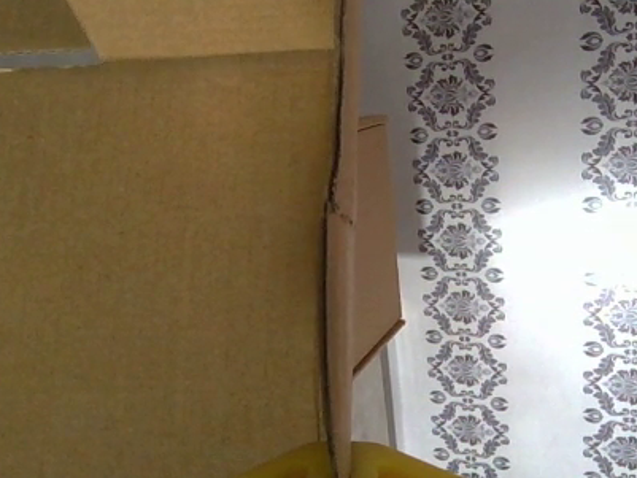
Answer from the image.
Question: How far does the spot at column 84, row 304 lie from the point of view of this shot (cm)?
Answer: Around 14.1cm.

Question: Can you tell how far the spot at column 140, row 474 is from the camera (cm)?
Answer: Around 13.1cm.

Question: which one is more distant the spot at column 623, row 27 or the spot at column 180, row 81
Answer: The spot at column 623, row 27.

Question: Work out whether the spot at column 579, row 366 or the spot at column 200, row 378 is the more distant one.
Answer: The spot at column 579, row 366.

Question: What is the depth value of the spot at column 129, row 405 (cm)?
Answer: Around 13.5cm.

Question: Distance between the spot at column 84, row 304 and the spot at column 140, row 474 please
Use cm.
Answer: Around 3.9cm.

